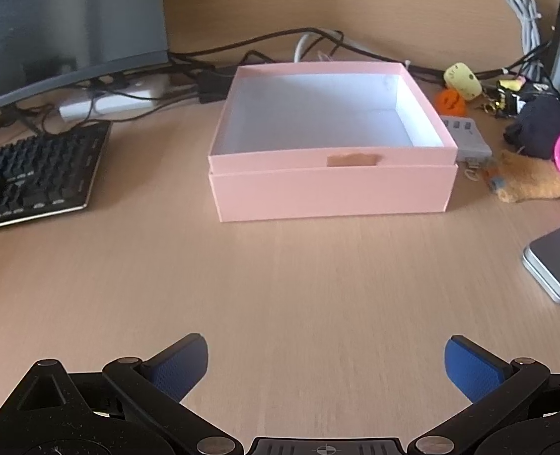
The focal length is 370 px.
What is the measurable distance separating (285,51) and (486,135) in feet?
0.986

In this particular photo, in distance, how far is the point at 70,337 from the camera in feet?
0.812

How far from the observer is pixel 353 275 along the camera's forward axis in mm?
269

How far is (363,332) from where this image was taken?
0.771 feet

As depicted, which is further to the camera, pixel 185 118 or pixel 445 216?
pixel 185 118

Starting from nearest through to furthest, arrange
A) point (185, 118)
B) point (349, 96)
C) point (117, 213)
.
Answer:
point (117, 213)
point (349, 96)
point (185, 118)

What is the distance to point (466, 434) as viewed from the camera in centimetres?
5.7

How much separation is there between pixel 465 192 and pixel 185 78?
0.436 m

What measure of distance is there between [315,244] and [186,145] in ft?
0.707

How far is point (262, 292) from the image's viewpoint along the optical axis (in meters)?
0.265

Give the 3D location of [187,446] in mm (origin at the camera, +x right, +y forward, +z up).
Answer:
(-19, 60, -41)

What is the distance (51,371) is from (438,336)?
22.5 cm

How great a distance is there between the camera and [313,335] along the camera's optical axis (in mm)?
237

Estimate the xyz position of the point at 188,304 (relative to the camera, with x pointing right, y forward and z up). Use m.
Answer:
(-0.068, 0.263, -0.055)

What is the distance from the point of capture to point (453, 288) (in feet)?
0.824

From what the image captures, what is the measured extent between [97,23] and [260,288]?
37.4 cm

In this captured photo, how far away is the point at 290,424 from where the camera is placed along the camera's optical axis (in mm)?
195

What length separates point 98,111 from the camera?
0.506 metres

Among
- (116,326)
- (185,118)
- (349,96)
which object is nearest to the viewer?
(116,326)

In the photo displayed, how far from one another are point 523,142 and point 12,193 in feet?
1.922

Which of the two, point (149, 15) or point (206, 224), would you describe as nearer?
point (206, 224)

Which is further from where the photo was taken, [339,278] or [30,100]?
[30,100]

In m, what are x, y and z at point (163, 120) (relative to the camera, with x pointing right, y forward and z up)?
(-0.160, 0.475, 0.145)
